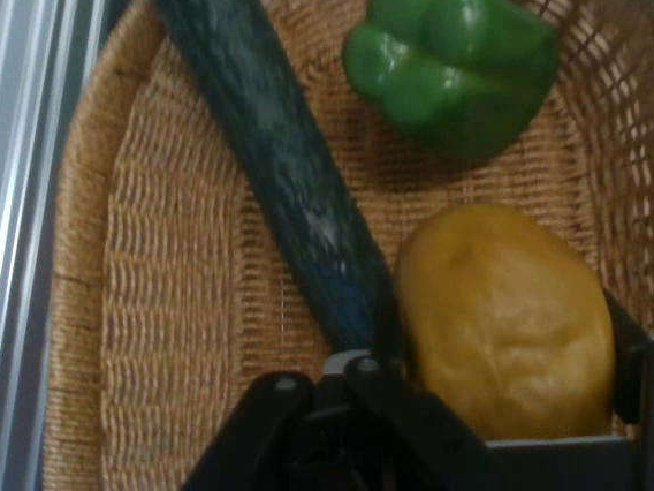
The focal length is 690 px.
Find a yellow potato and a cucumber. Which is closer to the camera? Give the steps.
Yellow potato: pixel (504, 318), depth: about 15.1 cm
Cucumber: pixel (273, 157), depth: about 26.3 cm
Depths: 15.1 < 26.3
Answer: yellow potato
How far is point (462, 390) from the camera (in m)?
0.147
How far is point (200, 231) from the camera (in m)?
0.345
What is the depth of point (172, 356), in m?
0.325
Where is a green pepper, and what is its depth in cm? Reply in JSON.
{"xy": [453, 59], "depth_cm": 24.9}
